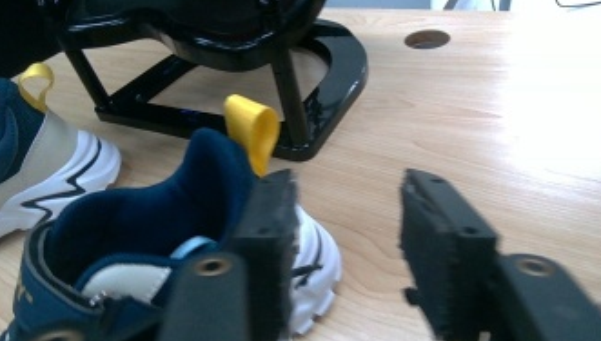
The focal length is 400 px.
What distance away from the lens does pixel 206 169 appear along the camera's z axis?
7.29 inches

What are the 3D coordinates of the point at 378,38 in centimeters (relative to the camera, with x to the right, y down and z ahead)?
(9.2, -15.4, 46.1)

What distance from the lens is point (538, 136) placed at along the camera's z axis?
0.289 meters

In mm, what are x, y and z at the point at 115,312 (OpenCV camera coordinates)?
(-66, 51, 142)

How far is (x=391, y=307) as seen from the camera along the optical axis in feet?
0.694

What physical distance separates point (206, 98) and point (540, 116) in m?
0.318

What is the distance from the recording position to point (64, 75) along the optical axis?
0.558 metres

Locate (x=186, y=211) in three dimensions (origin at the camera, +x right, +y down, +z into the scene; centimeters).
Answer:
(-5.8, 2.1, 20.3)

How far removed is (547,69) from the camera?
35.1 cm

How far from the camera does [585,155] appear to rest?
267 millimetres

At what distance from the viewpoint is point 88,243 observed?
0.181 meters

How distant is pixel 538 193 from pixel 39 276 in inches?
10.67

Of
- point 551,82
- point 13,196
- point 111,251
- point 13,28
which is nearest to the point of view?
point 111,251

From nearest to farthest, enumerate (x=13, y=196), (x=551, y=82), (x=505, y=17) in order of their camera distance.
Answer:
(x=13, y=196), (x=551, y=82), (x=505, y=17)

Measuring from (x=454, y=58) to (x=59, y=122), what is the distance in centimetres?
35.9

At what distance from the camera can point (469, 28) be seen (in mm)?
439

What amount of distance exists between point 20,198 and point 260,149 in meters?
0.221

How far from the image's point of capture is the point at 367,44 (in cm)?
45.6

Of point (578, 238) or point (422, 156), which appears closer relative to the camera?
point (578, 238)

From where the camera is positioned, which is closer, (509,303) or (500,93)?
(509,303)

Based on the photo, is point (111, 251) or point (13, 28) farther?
point (13, 28)

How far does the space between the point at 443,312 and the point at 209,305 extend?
4.6 centimetres

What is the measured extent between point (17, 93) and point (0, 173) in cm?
5.7
